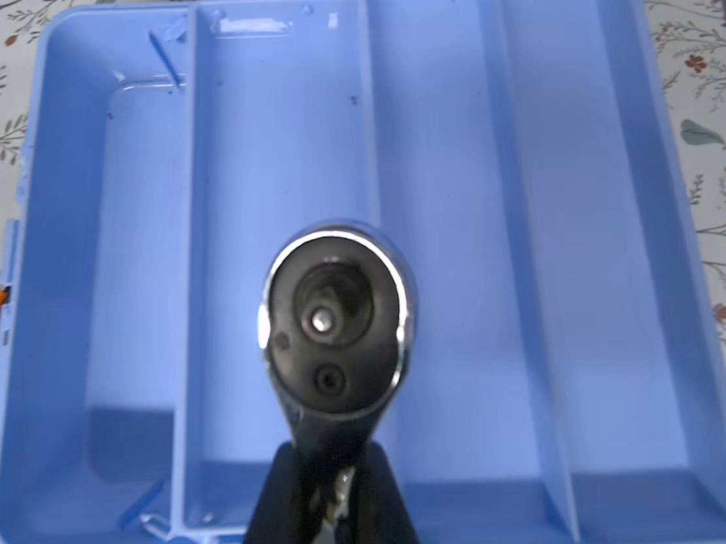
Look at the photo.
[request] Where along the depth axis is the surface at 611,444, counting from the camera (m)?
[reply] 0.185 meters
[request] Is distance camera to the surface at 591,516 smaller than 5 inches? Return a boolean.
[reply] False
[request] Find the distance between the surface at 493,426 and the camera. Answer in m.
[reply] 0.180 meters
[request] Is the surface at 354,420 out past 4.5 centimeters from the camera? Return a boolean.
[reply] True
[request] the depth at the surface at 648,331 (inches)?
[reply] 7.6 inches
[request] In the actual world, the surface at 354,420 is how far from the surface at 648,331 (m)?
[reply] 0.164 meters
